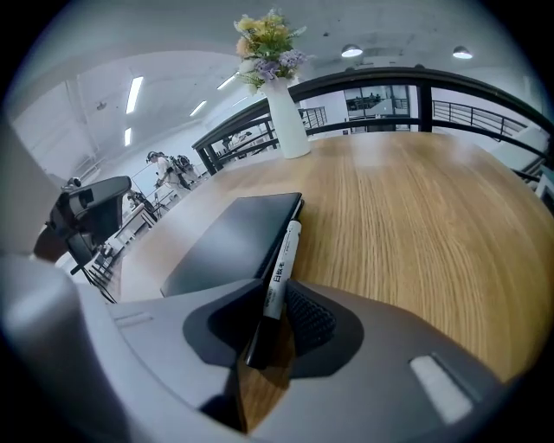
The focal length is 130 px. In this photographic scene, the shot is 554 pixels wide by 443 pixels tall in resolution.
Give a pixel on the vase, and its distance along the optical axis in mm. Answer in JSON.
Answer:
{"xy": [287, 121], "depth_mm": 330}

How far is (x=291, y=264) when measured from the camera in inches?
4.70

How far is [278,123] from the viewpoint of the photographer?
344mm

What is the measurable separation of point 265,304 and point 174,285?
0.138 meters

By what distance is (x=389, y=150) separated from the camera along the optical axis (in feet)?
0.783

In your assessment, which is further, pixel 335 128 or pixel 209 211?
pixel 335 128

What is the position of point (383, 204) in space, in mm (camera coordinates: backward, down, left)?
(-141, -16, -135)

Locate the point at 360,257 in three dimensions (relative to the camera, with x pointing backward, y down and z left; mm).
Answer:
(-108, 38, -78)

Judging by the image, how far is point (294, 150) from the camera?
379mm

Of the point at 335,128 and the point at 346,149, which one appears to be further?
the point at 335,128

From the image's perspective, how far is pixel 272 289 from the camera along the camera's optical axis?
0.101m

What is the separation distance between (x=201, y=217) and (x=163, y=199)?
511.3cm

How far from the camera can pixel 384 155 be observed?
22.8 centimetres

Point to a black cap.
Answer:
[260,344]

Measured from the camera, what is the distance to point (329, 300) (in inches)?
2.65

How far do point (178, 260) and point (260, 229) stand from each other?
179 millimetres

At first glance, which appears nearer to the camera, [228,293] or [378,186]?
[228,293]

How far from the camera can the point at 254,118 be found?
0.651 metres

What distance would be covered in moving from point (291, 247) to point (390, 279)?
0.096 meters
